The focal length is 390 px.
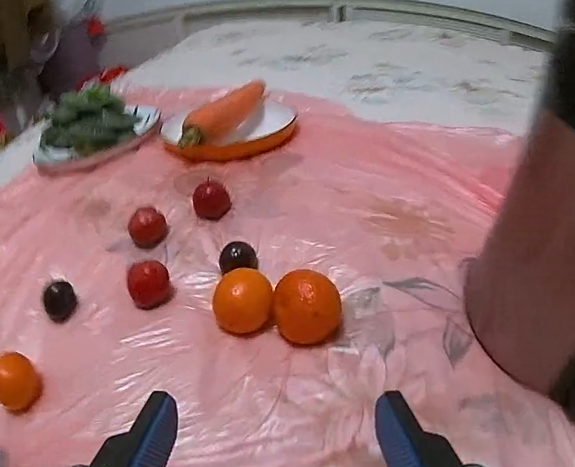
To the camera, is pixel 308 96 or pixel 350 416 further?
pixel 308 96

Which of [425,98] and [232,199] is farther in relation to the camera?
[425,98]

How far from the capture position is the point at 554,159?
16.5cm

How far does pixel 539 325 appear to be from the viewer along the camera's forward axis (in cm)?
19.2

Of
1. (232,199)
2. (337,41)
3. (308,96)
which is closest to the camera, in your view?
(232,199)

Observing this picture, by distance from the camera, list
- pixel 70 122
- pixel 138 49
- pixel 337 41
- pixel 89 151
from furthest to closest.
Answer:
pixel 138 49
pixel 337 41
pixel 89 151
pixel 70 122

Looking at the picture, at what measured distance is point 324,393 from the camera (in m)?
0.20

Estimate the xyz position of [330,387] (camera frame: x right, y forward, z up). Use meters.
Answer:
(0.024, 0.201, -0.083)

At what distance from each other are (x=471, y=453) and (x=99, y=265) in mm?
295

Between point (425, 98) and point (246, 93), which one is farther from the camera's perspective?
point (425, 98)

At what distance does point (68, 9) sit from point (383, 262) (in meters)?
2.14

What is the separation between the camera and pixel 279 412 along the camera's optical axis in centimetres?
18.8

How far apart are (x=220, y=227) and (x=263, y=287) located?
103mm

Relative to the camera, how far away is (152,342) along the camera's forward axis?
23.1 cm

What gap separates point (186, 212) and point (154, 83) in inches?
19.69

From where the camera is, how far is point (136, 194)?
367 mm

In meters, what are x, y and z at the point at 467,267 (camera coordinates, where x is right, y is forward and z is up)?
(0.143, 0.286, -0.023)

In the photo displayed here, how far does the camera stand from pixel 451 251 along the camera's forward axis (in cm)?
29.7

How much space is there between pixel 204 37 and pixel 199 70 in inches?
17.62

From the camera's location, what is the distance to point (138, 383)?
8.10 inches

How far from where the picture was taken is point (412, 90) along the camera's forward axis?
1.992 ft

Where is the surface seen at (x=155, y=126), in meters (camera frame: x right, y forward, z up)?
(-0.176, 0.500, 0.151)

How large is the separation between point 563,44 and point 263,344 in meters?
0.24
